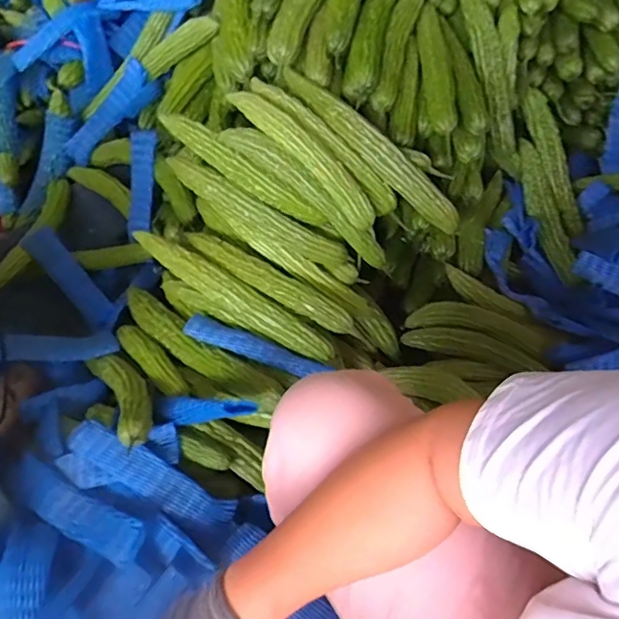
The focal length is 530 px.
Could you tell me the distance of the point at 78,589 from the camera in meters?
0.63

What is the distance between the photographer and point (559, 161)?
96.9 cm

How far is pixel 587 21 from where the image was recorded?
927 mm

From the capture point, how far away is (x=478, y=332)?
2.778ft

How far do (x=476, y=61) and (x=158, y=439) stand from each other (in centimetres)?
80.3

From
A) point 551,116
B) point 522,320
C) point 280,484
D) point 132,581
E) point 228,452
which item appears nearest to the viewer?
point 280,484

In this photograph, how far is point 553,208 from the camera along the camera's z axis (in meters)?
0.99

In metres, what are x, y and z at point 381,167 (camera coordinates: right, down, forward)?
(0.107, -0.211, 0.791)

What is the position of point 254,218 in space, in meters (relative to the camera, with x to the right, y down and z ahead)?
(-0.083, -0.136, 0.801)

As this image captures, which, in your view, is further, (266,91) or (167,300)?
(167,300)

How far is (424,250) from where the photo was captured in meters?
0.97

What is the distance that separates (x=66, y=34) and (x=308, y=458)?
994 mm

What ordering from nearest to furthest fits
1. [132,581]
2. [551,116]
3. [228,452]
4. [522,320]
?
[132,581]
[228,452]
[522,320]
[551,116]

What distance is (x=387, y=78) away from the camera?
0.83m

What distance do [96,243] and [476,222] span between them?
2.310 ft

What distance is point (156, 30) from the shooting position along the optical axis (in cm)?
106.0

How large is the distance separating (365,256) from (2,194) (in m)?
0.79

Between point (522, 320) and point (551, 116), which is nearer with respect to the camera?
point (522, 320)

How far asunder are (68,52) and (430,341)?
0.90m

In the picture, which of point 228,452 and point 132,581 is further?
point 228,452

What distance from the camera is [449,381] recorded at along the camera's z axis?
0.79 m

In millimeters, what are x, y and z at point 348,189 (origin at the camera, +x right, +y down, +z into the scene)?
(56, -172, 768)
